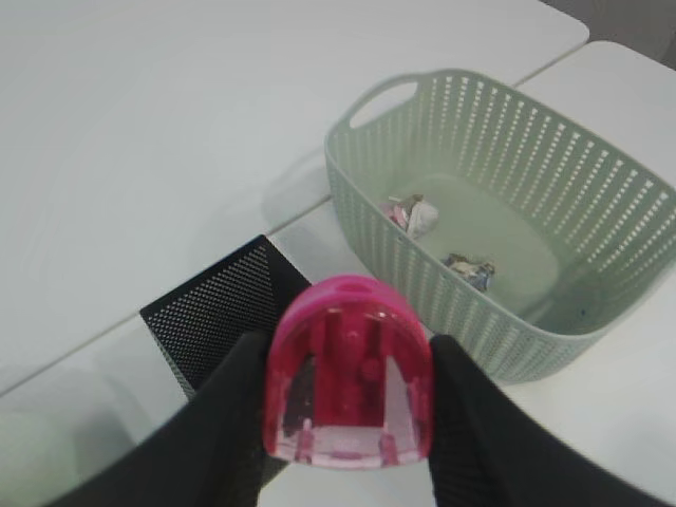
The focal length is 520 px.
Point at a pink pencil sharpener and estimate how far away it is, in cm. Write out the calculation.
Pixel: (349, 382)
Edges: (345, 468), (355, 275)
Span in pixels = sqrt((355 - 345)^2 + (468 - 275)^2) = 193 px
Physical span ≈ 4.2 cm
Depth = focal length * physical span / span in pixels = 520 * 4.2 / 193 = 11.3 cm
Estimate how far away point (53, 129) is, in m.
0.479
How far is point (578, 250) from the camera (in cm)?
38.9
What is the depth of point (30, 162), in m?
0.452
